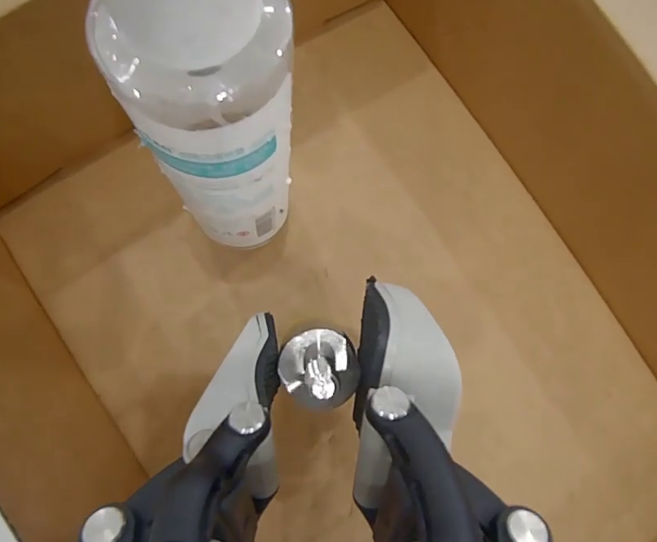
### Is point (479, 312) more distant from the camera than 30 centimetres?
no

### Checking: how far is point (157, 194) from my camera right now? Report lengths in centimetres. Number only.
16.6

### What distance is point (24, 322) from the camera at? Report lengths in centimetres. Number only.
13.6

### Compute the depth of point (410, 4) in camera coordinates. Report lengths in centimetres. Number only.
18.2

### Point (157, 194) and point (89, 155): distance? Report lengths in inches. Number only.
1.3

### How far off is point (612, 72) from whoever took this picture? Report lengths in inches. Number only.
5.0

